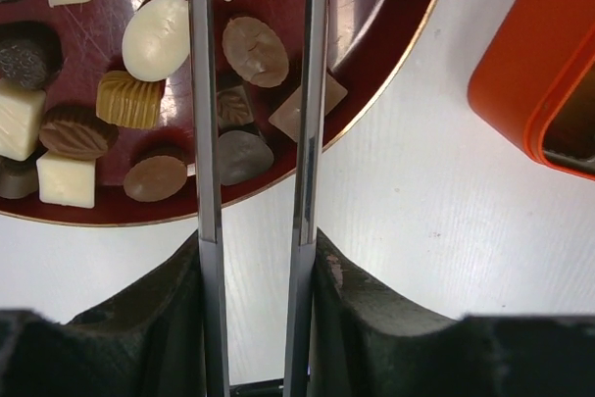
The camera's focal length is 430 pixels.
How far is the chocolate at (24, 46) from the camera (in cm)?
18.8
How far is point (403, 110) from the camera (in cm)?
23.5
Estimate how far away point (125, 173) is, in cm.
23.4
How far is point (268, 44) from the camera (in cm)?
18.7
